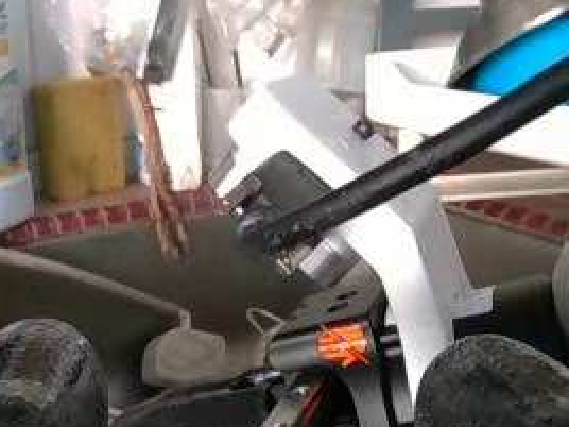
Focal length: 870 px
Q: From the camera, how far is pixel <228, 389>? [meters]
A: ~0.222 m
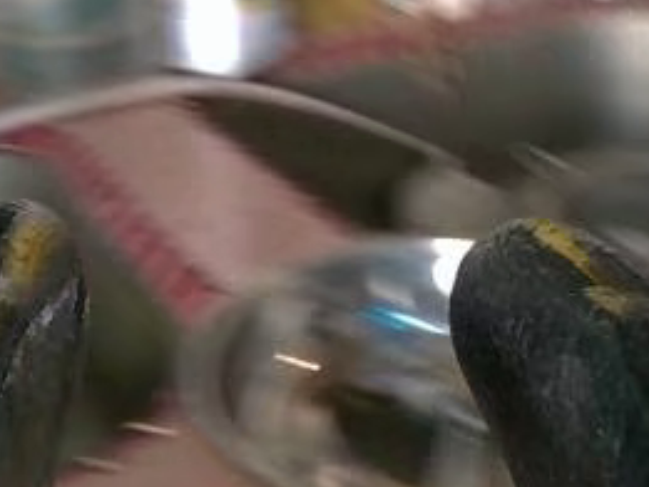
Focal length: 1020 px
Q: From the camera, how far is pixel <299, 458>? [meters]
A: ~0.276 m
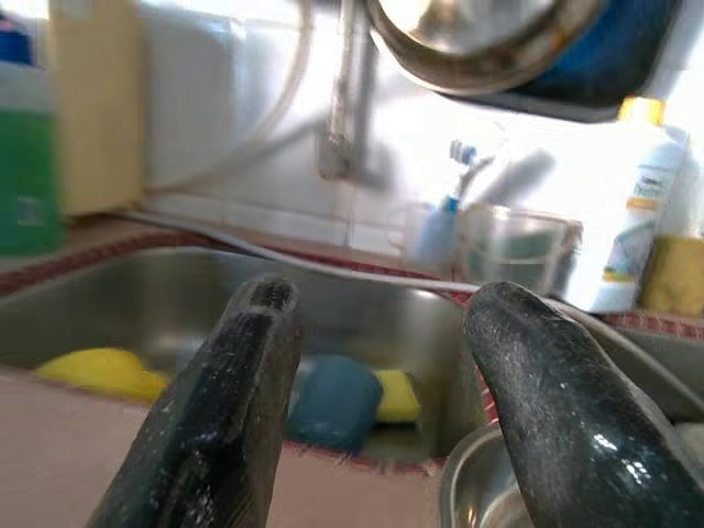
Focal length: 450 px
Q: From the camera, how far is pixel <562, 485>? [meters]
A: ~0.064 m
